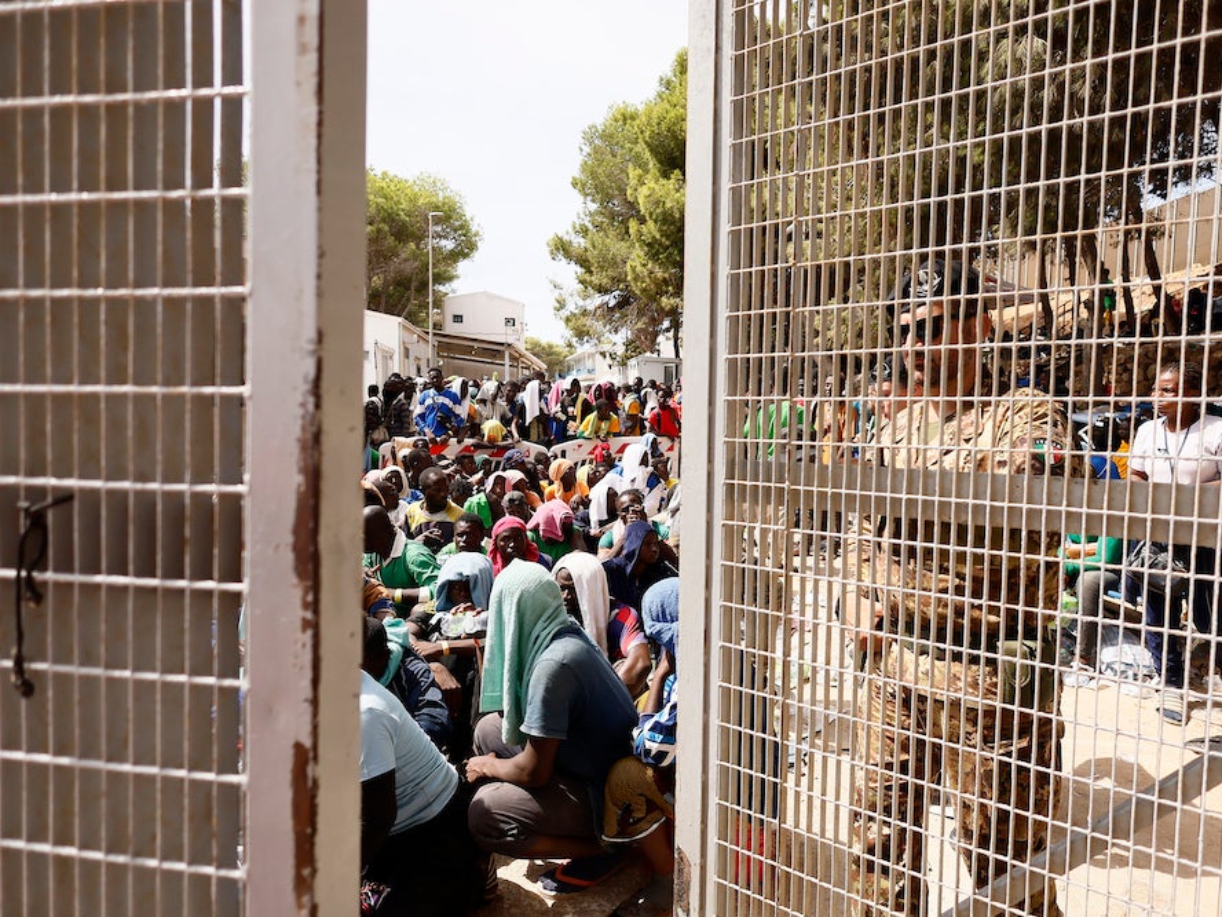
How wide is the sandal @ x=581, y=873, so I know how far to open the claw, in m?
0.09
